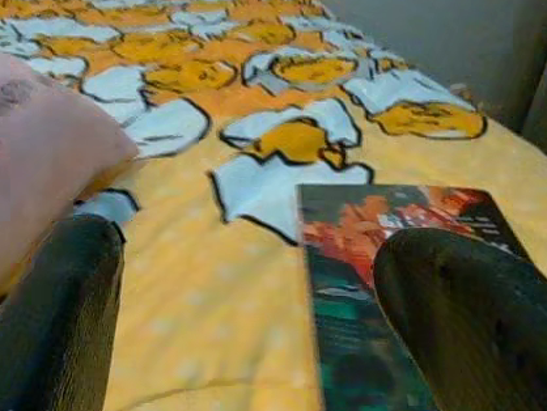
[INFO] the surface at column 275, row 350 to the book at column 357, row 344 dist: 4.3 centimeters
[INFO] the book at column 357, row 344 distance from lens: 28.4 centimeters
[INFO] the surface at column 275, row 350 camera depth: 27.6 centimeters
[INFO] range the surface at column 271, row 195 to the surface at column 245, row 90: 26.6 centimeters
